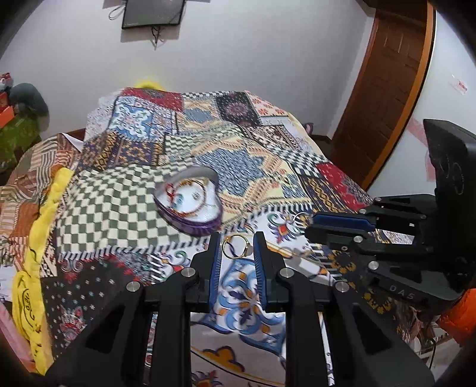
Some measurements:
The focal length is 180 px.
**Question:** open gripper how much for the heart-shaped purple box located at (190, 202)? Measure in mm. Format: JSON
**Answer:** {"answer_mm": 86}

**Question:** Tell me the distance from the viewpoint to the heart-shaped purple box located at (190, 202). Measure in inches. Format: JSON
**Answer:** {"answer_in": 9.7}

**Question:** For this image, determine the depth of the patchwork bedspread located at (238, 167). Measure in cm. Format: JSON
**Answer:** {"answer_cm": 33.3}

